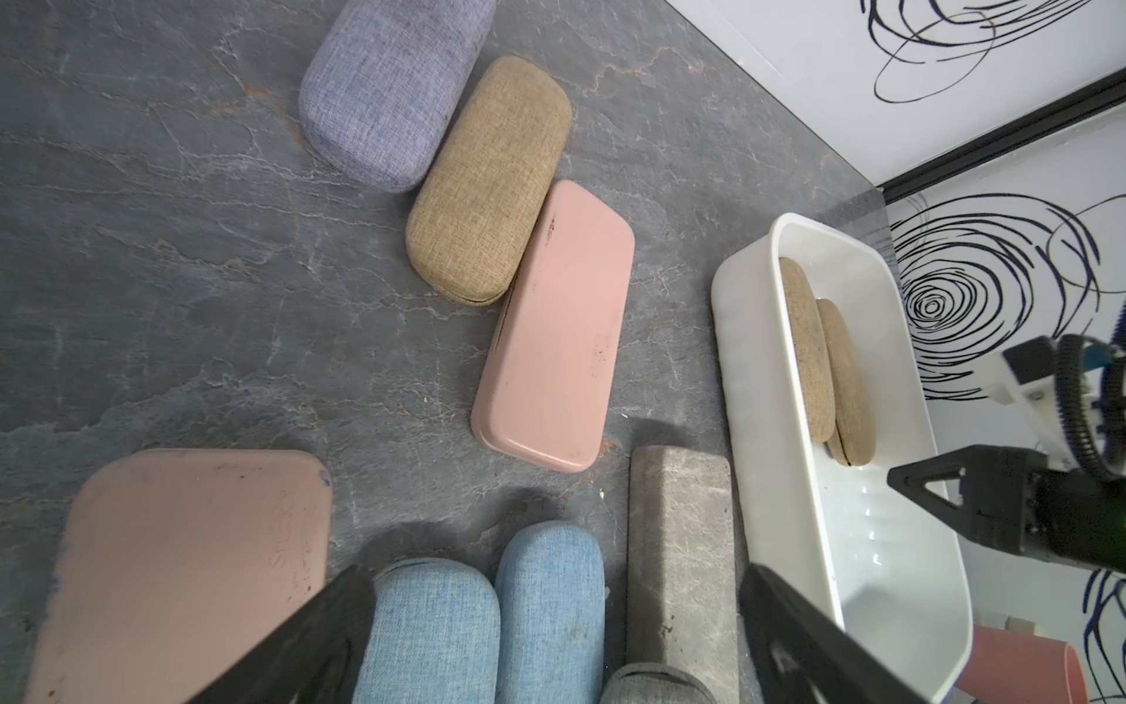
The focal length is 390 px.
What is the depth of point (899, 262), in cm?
71.1
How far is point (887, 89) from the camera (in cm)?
54.8
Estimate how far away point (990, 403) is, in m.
0.597
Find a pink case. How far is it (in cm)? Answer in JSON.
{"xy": [541, 402], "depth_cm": 20.6}
